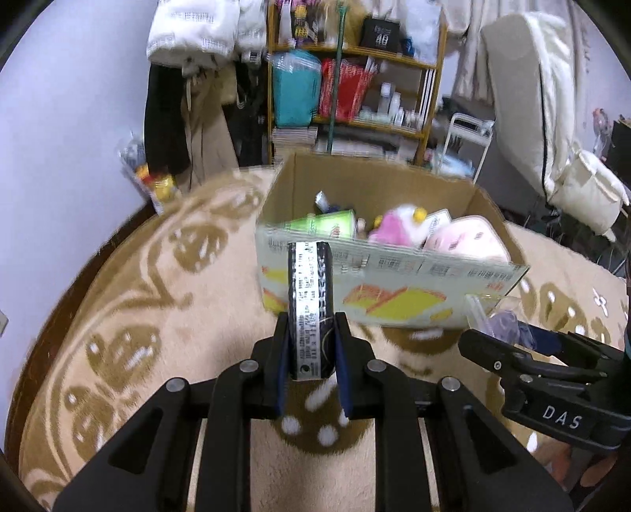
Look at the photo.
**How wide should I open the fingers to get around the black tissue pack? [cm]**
Close to 2.0 cm.

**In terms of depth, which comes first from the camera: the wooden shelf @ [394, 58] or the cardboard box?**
The closer one is the cardboard box.

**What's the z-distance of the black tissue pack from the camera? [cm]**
Depth: 10.4 cm.

